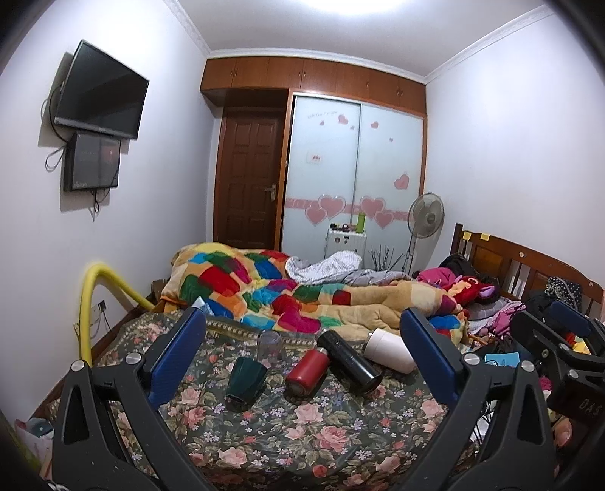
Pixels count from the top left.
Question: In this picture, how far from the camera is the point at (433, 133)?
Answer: About 200.2 centimetres from the camera.

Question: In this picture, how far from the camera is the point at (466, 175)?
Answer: About 151.7 centimetres from the camera.

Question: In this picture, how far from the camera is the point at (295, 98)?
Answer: About 207.5 centimetres from the camera.

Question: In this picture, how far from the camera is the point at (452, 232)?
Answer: About 173.6 centimetres from the camera.

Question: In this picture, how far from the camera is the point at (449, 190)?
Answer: About 179.6 centimetres from the camera.

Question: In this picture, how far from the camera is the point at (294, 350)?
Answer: About 55.2 centimetres from the camera.

